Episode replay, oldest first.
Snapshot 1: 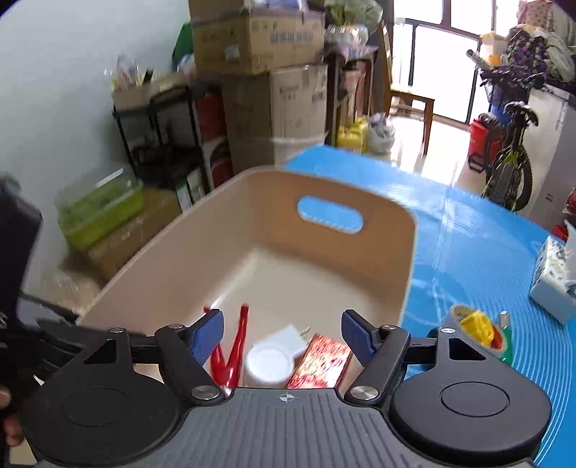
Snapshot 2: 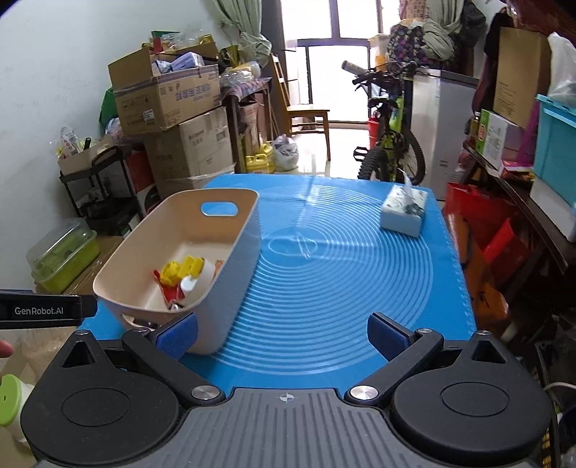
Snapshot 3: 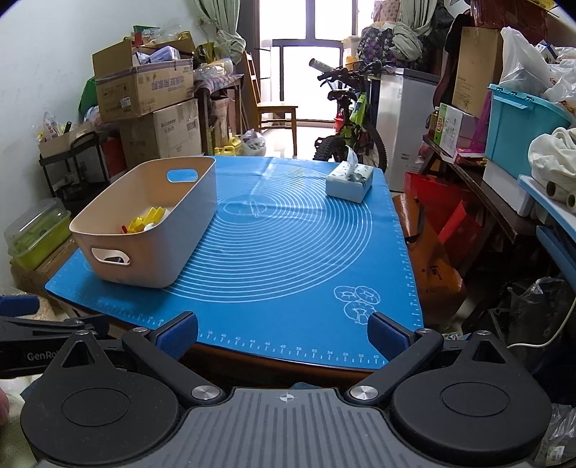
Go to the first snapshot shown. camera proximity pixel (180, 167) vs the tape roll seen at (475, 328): The tape roll seen at (475, 328).
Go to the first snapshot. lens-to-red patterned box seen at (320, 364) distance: 190mm.
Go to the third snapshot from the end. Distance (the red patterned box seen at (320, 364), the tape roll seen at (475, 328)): 172mm.
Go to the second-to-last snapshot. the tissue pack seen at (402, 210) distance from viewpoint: 503mm.
